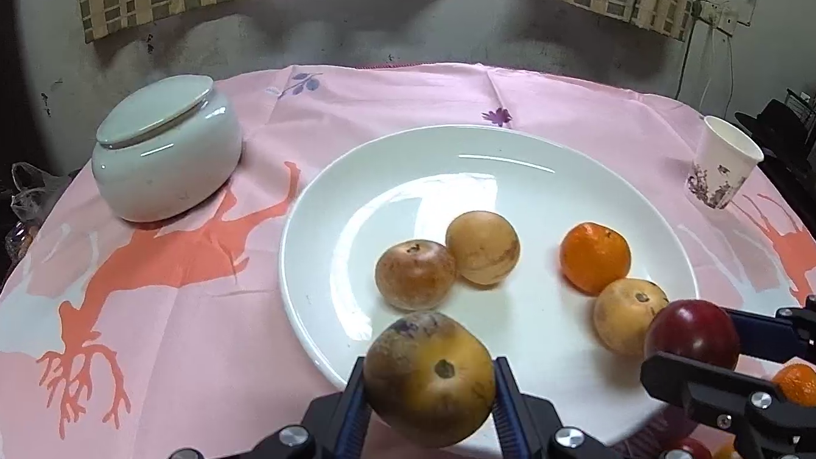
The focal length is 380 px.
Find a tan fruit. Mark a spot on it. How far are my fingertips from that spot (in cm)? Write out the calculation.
Where the fingertips would meet: pixel (429, 367), depth ~ 13.1 cm
Tan fruit: pixel (428, 374), depth ~ 9.8 cm
Forward = object depth - fingertip depth = 9.8 - 13.1 = -3.3 cm
Right of the fingertips ~ 0.0 cm
Down from the fingertips ~ -0.7 cm
Straight-line distance = sqrt(forward**2 + right**2 + down**2) = sqrt((-3.3)**2 + 0.0**2 + (-0.7)**2) = 3.4 cm
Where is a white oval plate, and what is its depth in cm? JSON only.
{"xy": [400, 187], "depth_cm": 26.4}
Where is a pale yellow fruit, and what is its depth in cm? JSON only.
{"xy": [628, 305], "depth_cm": 17.3}
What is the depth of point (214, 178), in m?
0.250
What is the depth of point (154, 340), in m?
0.172
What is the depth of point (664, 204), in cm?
29.6
